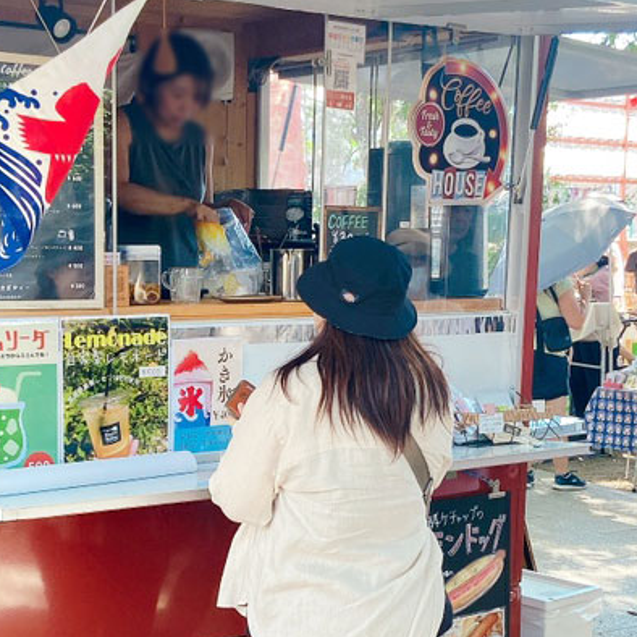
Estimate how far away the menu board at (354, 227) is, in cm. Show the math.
Opposite edges: (322, 230), (379, 230)
True size ~ 17.8 cm
Size in the image = 379 - 322 = 57 px
Focal length ~ 1340 px
Distance = focal length * true size / size in the image = 1340 * 17.8 / 57 = 418.5 cm
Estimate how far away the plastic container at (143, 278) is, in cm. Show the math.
Opposite edges: (140, 244), (140, 305)
True size ~ 16.8 cm
Size in the image = 305 - 244 = 61 px
Distance = focal length * true size / size in the image = 1340 * 16.8 / 61 = 369.0 cm
